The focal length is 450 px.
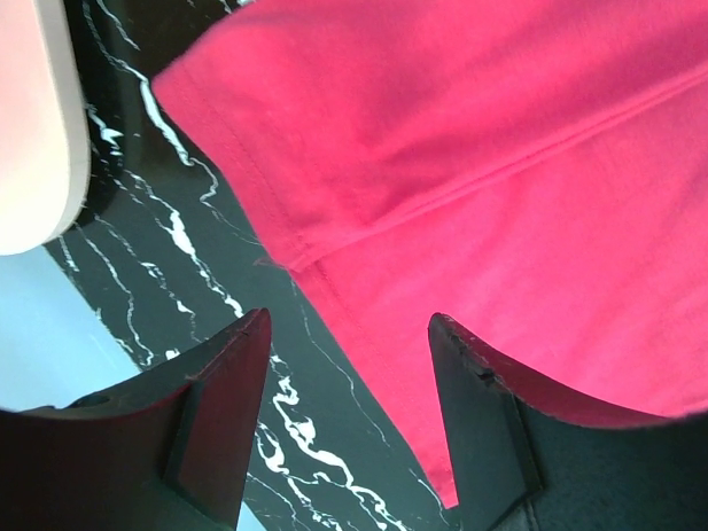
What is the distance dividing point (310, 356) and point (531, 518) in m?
0.221

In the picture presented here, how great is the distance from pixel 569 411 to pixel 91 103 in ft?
0.930

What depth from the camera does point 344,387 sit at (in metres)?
0.285

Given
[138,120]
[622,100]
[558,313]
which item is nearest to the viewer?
[622,100]

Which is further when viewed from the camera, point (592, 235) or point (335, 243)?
point (335, 243)

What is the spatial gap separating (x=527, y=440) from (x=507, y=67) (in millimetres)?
165

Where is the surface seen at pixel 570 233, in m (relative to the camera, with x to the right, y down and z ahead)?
(0.100, -0.015, 0.205)

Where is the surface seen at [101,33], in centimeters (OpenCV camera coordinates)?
(-13.3, -12.2, 23.3)

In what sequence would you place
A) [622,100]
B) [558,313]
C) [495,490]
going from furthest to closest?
[558,313] > [622,100] > [495,490]

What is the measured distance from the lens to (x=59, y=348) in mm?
327

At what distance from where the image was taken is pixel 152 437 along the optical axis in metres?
0.065

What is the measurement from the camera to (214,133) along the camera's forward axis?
0.222 metres

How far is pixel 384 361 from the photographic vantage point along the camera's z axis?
26.5 cm

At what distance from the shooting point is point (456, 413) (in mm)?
115

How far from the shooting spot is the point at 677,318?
0.678 ft

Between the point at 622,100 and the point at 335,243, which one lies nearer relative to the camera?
the point at 622,100

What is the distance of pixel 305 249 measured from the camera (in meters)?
0.249

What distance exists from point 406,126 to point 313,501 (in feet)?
0.940

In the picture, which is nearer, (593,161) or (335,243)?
(593,161)

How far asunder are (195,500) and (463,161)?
173mm

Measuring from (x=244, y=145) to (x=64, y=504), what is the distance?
195mm

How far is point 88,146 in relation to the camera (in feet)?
0.811

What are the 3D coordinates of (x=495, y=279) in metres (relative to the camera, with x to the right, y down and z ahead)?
(0.071, 0.007, 0.224)
